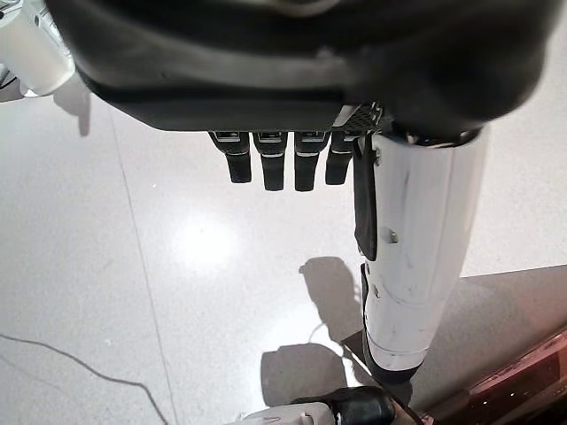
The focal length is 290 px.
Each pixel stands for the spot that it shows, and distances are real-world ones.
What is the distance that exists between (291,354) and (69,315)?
44.2cm

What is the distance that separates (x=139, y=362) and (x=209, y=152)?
44.8 cm

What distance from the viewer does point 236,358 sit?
0.496 m

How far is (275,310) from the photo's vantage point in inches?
20.44

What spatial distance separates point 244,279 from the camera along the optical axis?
21.65 inches

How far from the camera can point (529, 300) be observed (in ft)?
1.502

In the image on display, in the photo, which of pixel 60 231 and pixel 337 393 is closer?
pixel 337 393

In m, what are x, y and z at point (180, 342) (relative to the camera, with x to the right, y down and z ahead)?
(-0.199, 0.241, 0.518)

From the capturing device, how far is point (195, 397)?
18.89 inches

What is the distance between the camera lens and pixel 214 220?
0.609m

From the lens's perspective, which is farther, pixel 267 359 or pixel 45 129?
pixel 45 129

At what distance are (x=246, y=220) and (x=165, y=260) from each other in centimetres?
18.2

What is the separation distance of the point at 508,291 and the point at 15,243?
0.991 meters

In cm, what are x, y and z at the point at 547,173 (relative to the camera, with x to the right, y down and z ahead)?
(47.4, -6.4, 52.7)

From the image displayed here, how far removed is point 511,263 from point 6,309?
3.174 feet

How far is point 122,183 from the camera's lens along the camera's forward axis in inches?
26.52

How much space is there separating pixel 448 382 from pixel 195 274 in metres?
0.467

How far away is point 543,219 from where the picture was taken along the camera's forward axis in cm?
49.8

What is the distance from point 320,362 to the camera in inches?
18.71

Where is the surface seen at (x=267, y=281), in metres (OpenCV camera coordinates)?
(-0.043, 0.137, 0.543)
